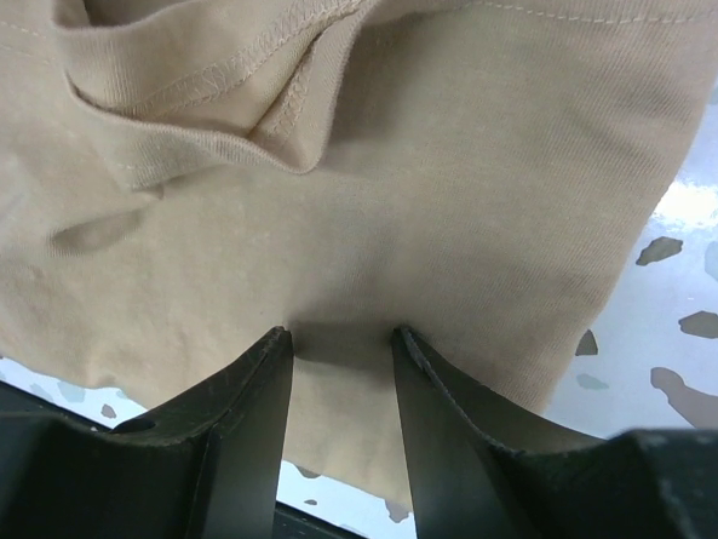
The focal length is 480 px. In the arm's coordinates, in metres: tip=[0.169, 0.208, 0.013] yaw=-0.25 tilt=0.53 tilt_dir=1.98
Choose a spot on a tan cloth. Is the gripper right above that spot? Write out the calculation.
Tan cloth: pixel (171, 191)
Going straight down, the gripper lands at: (341, 338)
Offset right in the image ~ -0.056 m
Offset up in the image ~ 0.041 m
Image right, in the arm's axes = (cos(yaw), sin(yaw)) = (cos(-0.25), sin(-0.25)) = (0.969, -0.247)
Image up, in the arm's axes = (-sin(yaw), cos(yaw)) = (0.247, 0.969)
Move = offset right * image right + offset up * image up = -0.056 * (0.969, -0.247) + 0.041 * (0.247, 0.969) = (-0.044, 0.054) m
Target = tip + move = (0.169, 0.208) + (-0.044, 0.054) = (0.125, 0.262) m
Length of the move = sqrt((-0.044)**2 + 0.054**2) = 0.070 m
Lined up (within 0.02 m)? 0.070 >= 0.02, so no
